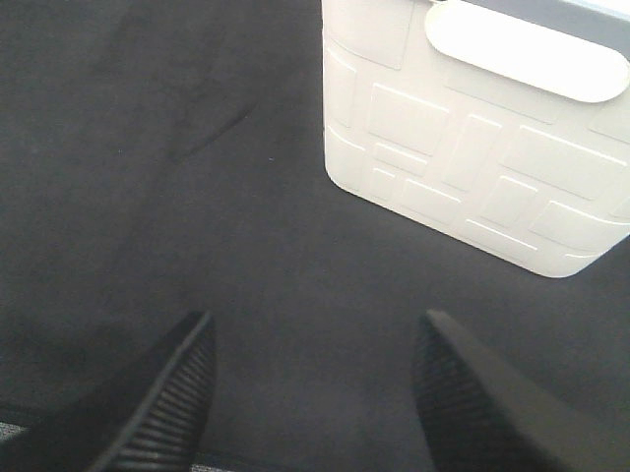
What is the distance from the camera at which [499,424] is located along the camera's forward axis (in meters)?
0.074

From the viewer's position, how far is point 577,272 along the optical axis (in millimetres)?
377

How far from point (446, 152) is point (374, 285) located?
118 mm

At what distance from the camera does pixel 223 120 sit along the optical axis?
1.472 feet

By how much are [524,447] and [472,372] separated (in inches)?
0.85

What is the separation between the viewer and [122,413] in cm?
7.3

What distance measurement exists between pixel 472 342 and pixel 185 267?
0.297 metres

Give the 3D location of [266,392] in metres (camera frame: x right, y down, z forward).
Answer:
(-0.032, 0.113, 0.322)

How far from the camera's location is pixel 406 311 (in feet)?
1.169

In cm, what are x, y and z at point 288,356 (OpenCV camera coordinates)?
(-1.8, 9.3, 33.5)

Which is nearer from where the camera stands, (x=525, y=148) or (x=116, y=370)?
(x=525, y=148)

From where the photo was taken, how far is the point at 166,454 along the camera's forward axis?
0.084 meters

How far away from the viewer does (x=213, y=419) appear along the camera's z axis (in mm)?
312

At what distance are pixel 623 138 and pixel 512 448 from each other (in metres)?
0.208

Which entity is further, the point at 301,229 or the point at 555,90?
the point at 301,229

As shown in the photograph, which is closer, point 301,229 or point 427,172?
point 427,172

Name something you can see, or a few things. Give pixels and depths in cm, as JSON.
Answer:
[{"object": "white bin", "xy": [463, 168], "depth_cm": 30.2}]

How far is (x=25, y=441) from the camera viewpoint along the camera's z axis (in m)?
0.066
